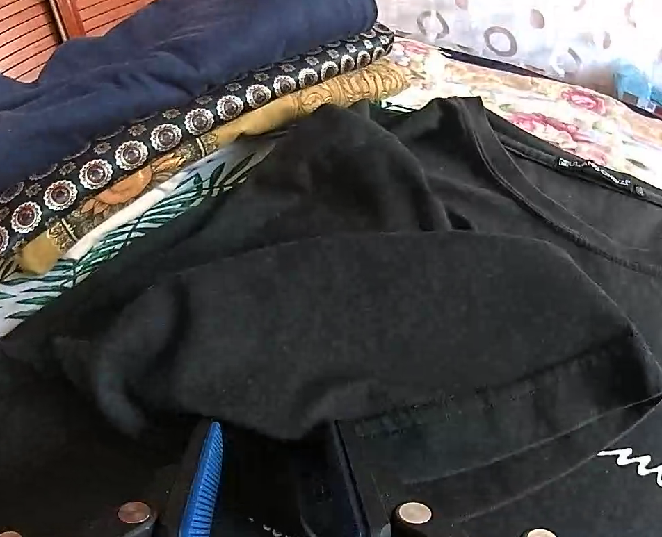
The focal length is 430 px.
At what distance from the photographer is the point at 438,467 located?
0.11m

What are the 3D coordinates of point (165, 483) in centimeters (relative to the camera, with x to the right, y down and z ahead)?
(-3.3, 4.4, 7.7)

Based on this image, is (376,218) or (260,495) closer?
(260,495)

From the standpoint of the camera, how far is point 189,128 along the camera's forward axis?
208mm

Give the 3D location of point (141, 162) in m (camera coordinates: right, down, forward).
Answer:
(-0.091, -0.055, 0.198)

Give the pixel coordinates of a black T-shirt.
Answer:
(659,337)

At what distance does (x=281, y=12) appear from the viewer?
220mm

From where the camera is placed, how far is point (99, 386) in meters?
0.11

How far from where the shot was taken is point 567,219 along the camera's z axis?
0.625 feet

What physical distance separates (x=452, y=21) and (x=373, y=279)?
2021 mm

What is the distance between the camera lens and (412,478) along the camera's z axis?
0.11 metres

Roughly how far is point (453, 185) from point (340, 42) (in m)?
0.14

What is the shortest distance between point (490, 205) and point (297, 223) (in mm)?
92

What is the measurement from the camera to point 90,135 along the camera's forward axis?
0.19 metres

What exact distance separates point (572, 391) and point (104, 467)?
154 mm

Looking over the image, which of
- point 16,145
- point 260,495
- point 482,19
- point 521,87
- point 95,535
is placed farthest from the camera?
point 482,19

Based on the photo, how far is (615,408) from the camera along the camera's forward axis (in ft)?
0.39

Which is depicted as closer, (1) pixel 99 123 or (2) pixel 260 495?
(2) pixel 260 495
